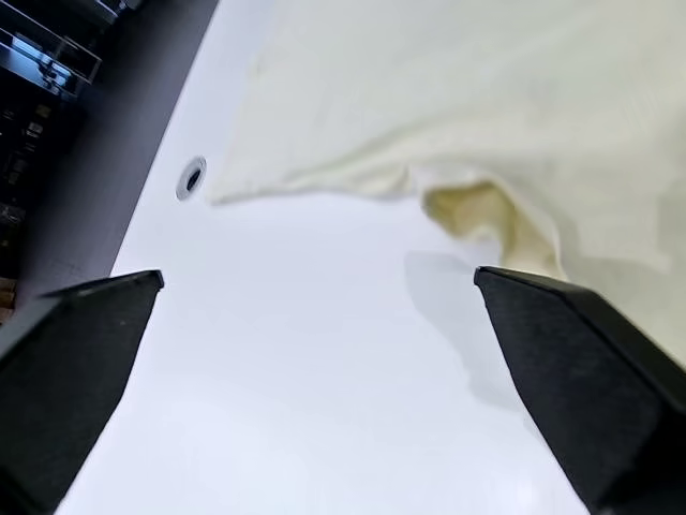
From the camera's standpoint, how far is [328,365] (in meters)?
0.215

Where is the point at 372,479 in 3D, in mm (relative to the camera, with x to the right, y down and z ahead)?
(17, 113, 177)

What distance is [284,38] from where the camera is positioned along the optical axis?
0.376 meters

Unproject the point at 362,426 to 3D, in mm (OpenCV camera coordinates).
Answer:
(13, 91, 189)

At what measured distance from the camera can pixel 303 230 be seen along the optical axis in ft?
0.880

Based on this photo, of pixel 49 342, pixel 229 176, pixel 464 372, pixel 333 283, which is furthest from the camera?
pixel 229 176

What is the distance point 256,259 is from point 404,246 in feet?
0.477

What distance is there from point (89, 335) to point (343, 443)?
0.531 feet

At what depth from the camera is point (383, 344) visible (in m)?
0.197

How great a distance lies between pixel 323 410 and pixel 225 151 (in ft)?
1.017

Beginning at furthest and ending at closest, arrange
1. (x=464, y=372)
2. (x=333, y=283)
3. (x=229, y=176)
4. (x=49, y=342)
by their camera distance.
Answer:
(x=229, y=176)
(x=333, y=283)
(x=464, y=372)
(x=49, y=342)

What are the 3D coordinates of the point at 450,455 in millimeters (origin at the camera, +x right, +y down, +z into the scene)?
(54, 91, 161)

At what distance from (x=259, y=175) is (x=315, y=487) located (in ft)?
0.881

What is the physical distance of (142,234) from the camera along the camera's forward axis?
449mm

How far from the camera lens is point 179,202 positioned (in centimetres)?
41.1

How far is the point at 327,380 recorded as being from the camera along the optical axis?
8.35 inches

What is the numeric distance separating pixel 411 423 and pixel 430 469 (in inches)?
0.87

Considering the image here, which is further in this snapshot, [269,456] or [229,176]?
[229,176]

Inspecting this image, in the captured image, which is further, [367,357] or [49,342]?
[367,357]

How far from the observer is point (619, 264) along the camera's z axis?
143 mm

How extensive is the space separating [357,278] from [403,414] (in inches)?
3.49

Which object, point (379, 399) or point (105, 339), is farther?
point (379, 399)

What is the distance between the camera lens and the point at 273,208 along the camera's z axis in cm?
29.9
